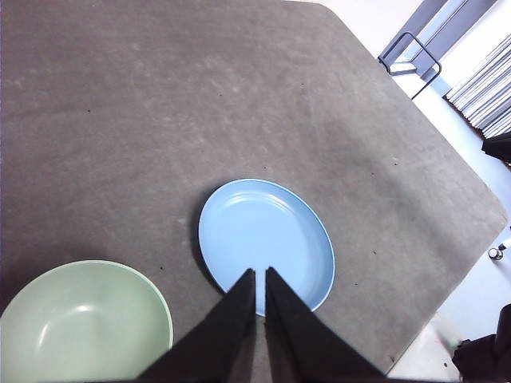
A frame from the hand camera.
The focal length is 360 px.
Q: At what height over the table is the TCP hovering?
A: The drop is 0.293 m.
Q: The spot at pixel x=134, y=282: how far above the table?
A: It's 0.035 m up.
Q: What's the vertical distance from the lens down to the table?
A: The camera is at 0.397 m.
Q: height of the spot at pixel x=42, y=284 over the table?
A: It's 0.041 m up.
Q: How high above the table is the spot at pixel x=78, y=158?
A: Its height is 0.000 m.
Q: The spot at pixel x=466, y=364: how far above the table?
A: Its height is 0.016 m.
